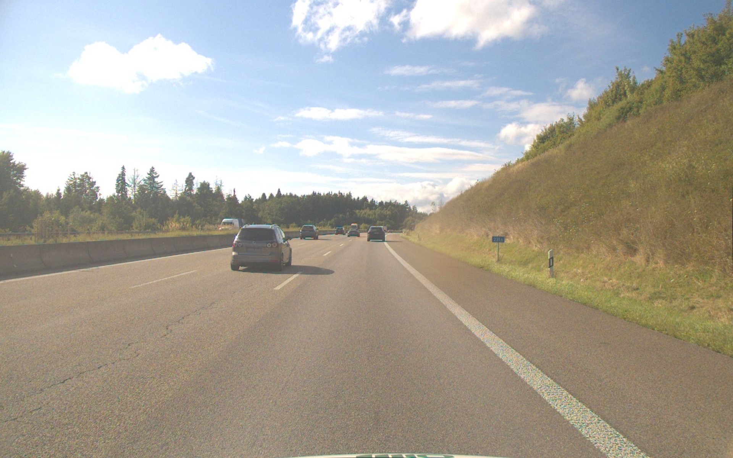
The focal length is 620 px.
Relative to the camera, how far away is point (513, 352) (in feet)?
25.2

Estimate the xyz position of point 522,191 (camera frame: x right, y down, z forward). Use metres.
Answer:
(11.98, -2.54, 49.13)

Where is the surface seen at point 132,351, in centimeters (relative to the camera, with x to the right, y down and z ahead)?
(-298, 150, 766)

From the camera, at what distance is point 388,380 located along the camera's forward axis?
627 cm

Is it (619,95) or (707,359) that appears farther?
(619,95)

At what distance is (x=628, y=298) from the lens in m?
13.5

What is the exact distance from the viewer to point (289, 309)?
1134 cm

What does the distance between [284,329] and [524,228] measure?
1016 inches

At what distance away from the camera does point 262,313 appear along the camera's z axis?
35.7ft

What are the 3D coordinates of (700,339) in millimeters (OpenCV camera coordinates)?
(4562, 1518, 8566)

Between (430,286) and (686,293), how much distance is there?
6.16 m

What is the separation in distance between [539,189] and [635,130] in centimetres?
804

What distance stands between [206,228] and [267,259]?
29.4m

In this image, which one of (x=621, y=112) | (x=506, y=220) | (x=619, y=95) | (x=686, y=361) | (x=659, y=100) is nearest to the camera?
(x=686, y=361)

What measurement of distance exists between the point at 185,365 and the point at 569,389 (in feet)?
13.3

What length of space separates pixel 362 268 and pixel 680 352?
1551 centimetres

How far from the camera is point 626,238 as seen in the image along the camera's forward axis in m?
20.2

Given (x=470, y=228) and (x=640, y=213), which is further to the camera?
(x=470, y=228)

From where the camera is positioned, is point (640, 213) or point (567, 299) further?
point (640, 213)

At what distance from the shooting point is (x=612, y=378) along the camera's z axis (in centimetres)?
639

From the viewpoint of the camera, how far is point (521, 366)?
22.6 feet

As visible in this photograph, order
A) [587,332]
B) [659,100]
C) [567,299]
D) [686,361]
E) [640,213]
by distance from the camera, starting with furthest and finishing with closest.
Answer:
[659,100] → [640,213] → [567,299] → [587,332] → [686,361]

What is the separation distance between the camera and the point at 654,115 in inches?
1591
